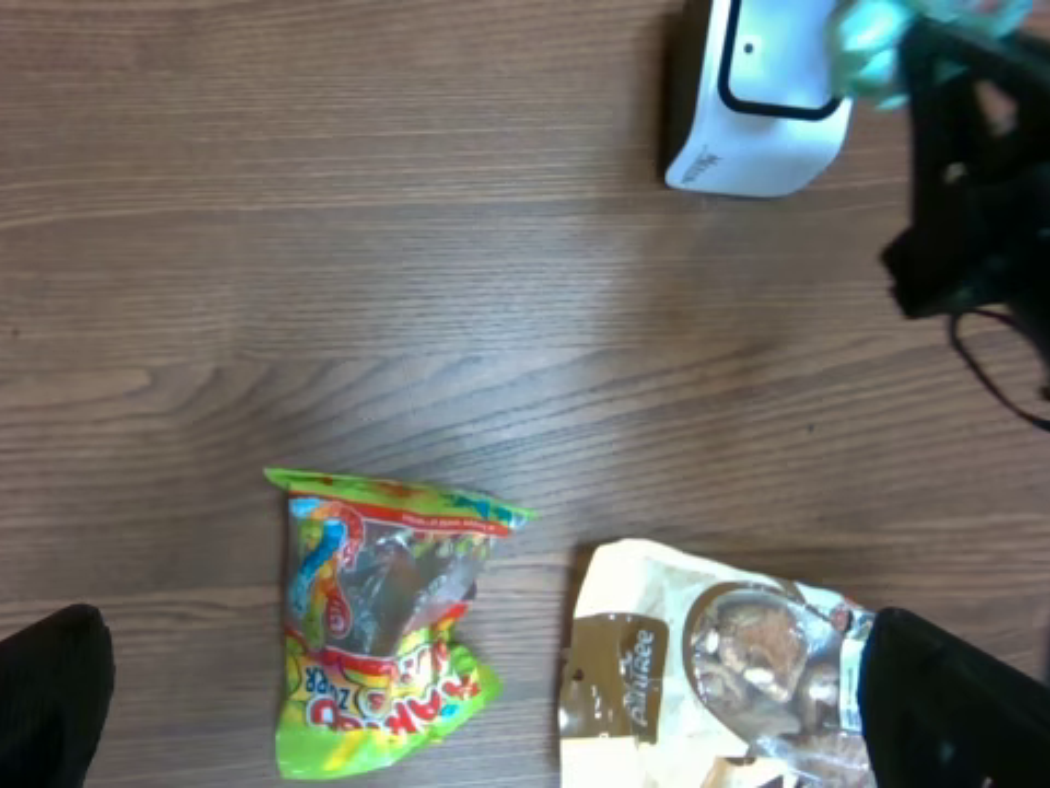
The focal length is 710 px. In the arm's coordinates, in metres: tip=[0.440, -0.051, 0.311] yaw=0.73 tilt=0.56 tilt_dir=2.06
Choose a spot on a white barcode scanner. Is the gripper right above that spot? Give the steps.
White barcode scanner: at (757, 112)
Where the gripper would land: (393, 502)
Error right in the picture ≈ 0.189 m
Error up in the picture ≈ 0.211 m
Picture right, in the arm's axes = (cos(yaw), sin(yaw)) = (cos(0.73), sin(0.73)) = (0.745, 0.667)
Picture up, in the arm's axes = (-sin(yaw), cos(yaw)) = (-0.667, 0.745)
Move = error right × picture right + error up × picture up = 0.189 × (0.745, 0.667) + 0.211 × (-0.667, 0.745) = (0.000, 0.283) m
Goal = tip + move = (0.440, -0.051) + (0.000, 0.283) = (0.440, 0.232) m
Distance to move = √(0.000² + 0.283²) = 0.283 m
Lined up (within 0.02 m)? 0.283 ≥ 0.02, so no
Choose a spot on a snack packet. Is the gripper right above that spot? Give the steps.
Snack packet: at (392, 539)
Where the gripper would land: (393, 502)
Error right in the picture ≈ -0.001 m
Error up in the picture ≈ -0.019 m
Picture right, in the arm's axes = (cos(yaw), sin(yaw)) = (cos(0.73), sin(0.73)) = (0.745, 0.667)
Picture up, in the arm's axes = (-sin(yaw), cos(yaw)) = (-0.667, 0.745)
Move = error right × picture right + error up × picture up = -0.001 × (0.745, 0.667) + (-0.019) × (-0.667, 0.745) = (0.012, -0.015) m
Goal = tip + move = (0.440, -0.051) + (0.012, -0.015) = (0.452, -0.066) m
Distance to move = √(0.012² + (-0.015)²) = 0.019 m
Lined up (within 0.02 m)? 0.019 < 0.02, so yes
